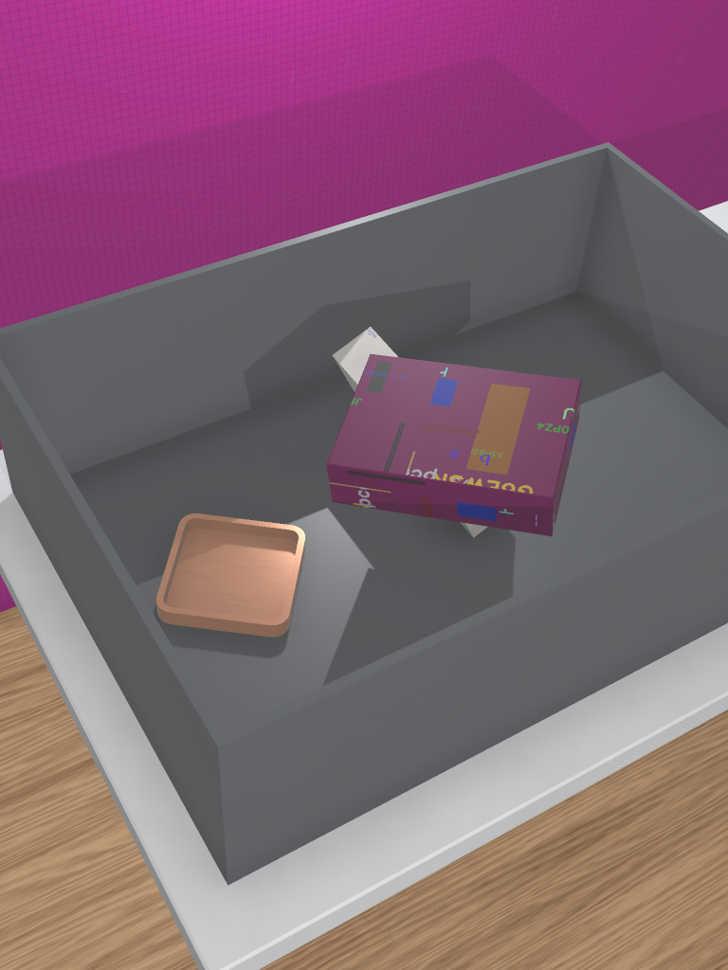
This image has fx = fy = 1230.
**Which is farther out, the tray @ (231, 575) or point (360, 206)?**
point (360, 206)

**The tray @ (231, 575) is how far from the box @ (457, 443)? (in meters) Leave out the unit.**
0.217

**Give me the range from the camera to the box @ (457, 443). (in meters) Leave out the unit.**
0.889

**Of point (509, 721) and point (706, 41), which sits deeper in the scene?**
point (706, 41)

